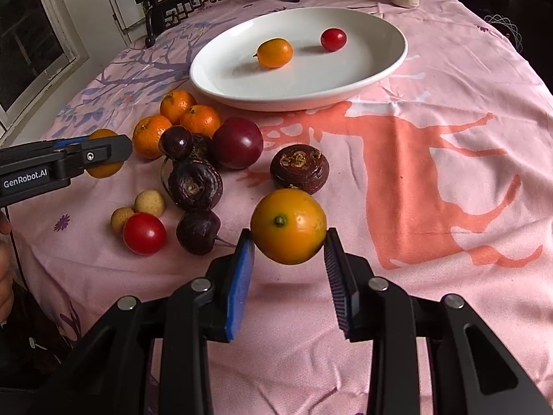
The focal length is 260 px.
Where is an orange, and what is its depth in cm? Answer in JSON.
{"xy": [288, 223], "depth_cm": 10.5}
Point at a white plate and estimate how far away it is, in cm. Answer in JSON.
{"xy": [318, 77], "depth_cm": 26.1}
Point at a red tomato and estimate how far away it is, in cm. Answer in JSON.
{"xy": [144, 233], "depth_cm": 15.1}
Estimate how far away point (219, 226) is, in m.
0.16
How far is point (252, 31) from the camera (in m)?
0.35
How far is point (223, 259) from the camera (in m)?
0.10
